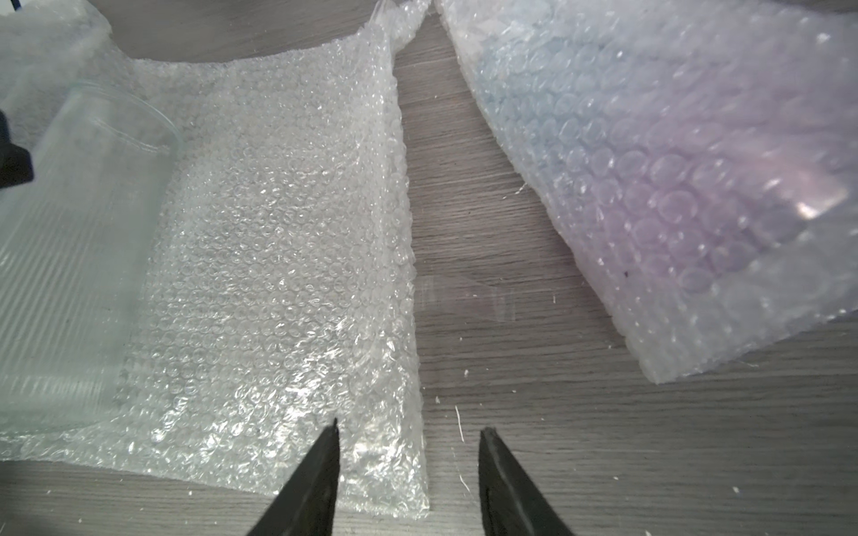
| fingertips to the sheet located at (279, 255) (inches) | 6.2 |
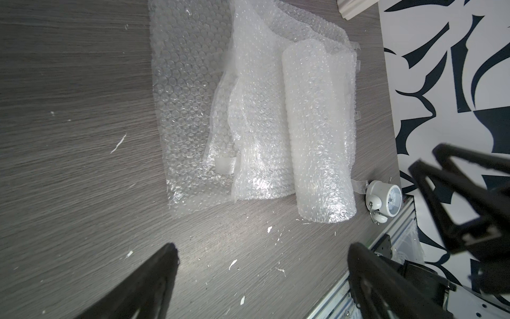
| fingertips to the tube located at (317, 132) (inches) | 8.2 |
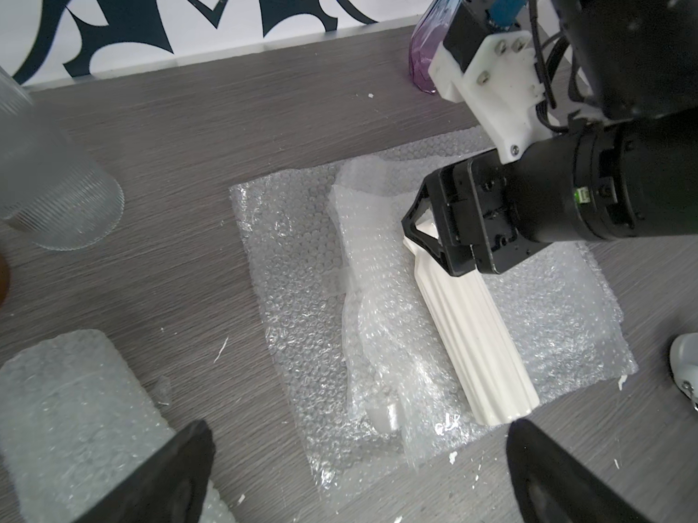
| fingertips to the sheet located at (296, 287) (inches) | 9.3 |
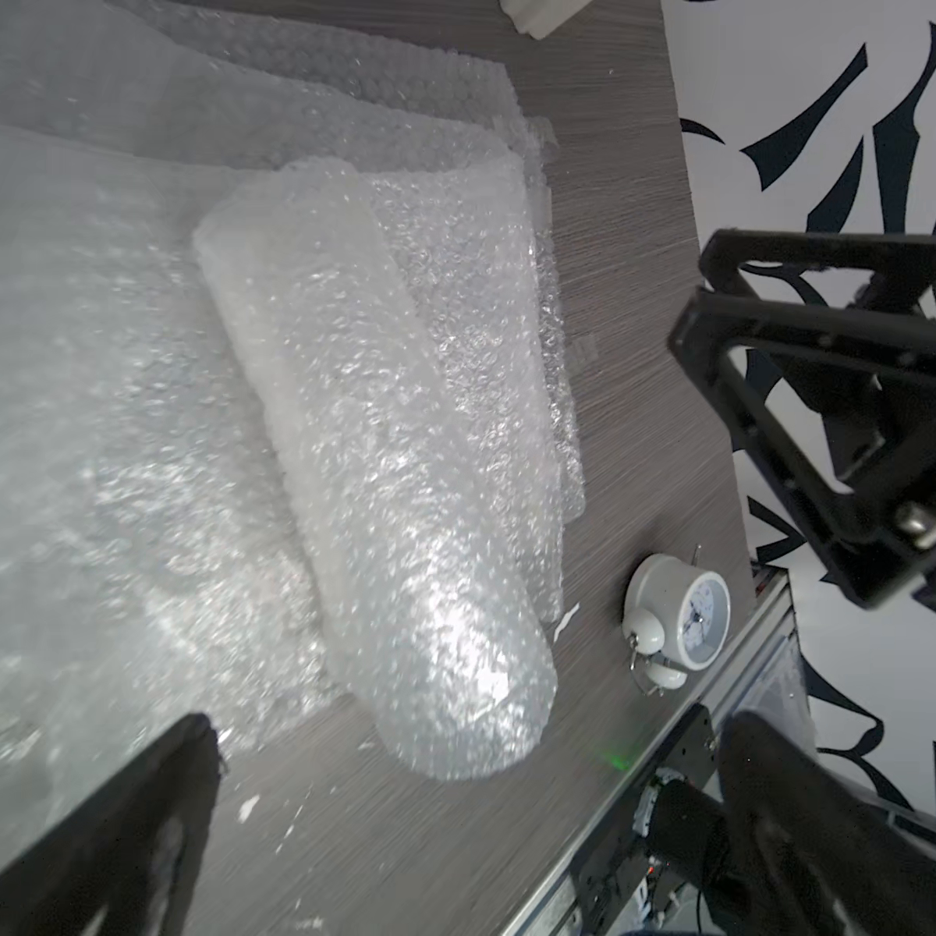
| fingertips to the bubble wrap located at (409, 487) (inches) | 5.1 |
